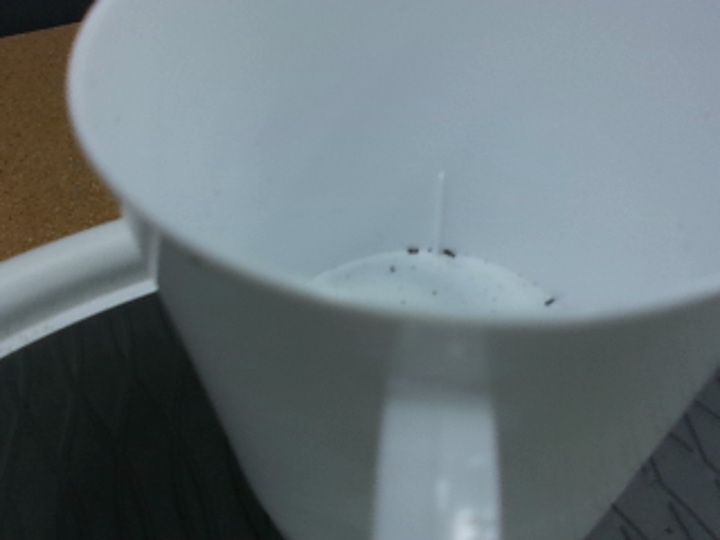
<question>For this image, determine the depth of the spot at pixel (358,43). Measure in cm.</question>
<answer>10.6 cm</answer>
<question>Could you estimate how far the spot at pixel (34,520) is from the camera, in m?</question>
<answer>0.112 m</answer>
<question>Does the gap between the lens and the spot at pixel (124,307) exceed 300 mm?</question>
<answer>no</answer>
